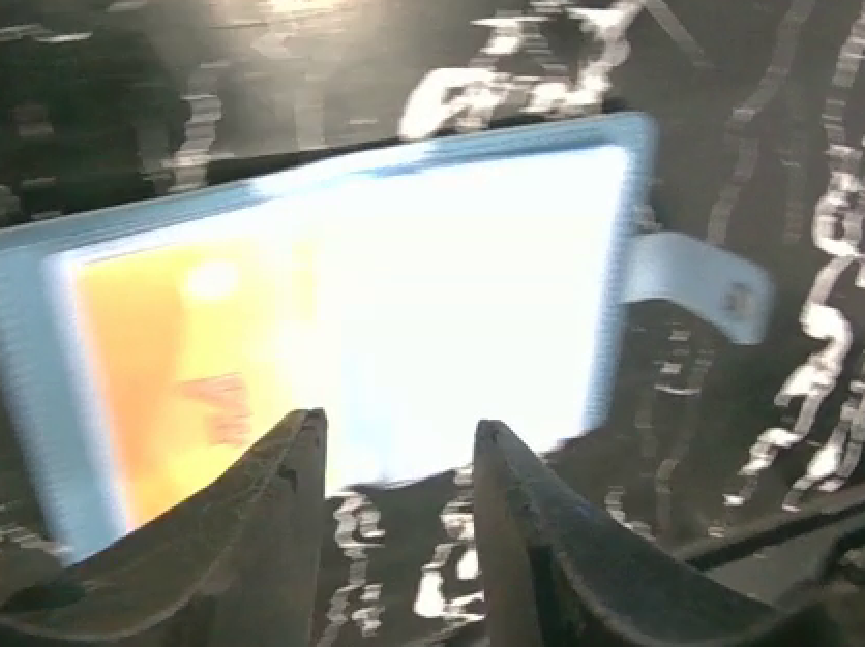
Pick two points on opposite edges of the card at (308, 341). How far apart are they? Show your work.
Real size ≈ 13.8 cm
Edges: (81, 378), (610, 294)
Size in the image = √((610 − 81)² + (378 − 294)²) = 536 px
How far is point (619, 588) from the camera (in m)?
0.078
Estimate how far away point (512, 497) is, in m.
0.106
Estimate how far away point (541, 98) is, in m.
0.214
